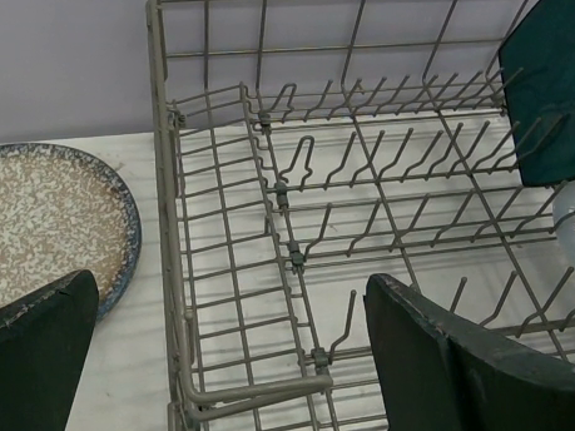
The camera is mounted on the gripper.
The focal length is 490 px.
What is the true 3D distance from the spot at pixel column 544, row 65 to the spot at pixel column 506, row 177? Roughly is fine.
Approx. 13 cm.
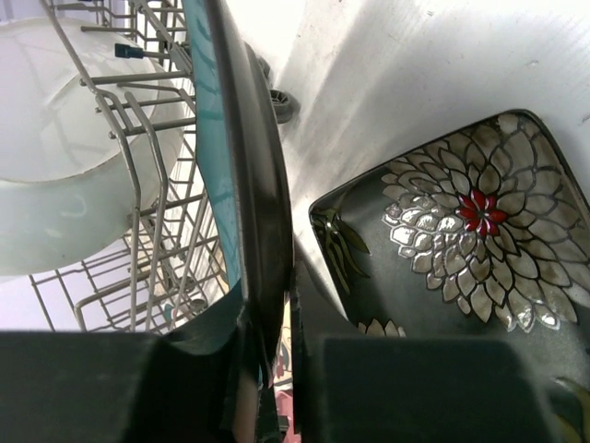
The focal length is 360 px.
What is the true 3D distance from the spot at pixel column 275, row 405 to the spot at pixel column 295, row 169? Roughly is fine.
Approx. 22 cm.
